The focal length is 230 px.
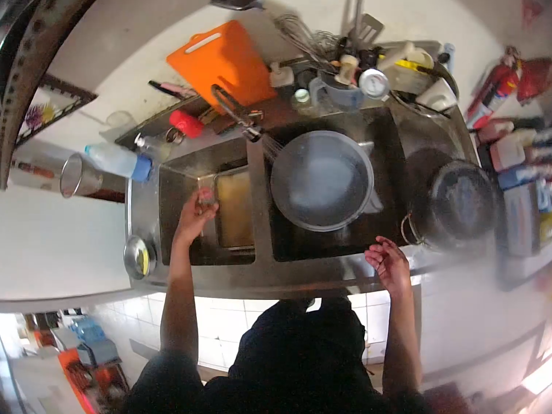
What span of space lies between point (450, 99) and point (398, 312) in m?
0.598

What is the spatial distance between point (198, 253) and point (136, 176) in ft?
1.721

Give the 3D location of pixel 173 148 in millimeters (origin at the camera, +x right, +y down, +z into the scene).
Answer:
(-460, -258, 915)

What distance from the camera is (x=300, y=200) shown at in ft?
2.735

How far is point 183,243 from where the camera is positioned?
459 mm

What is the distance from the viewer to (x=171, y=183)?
38.86 inches

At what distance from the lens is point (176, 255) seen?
443 mm

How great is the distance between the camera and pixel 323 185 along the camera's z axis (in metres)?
0.797

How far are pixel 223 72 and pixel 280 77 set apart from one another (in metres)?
0.186

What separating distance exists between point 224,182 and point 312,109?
24.20 inches

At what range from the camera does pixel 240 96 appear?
2.223ft

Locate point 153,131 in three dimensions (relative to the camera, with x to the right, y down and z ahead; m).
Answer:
(-0.554, -0.335, 0.867)

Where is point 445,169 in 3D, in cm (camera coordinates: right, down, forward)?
(39.4, -8.4, 41.1)

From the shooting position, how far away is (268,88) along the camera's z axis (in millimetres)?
664

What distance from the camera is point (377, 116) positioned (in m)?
0.747

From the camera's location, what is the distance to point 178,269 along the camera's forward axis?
0.439m

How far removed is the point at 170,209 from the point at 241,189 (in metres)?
0.357
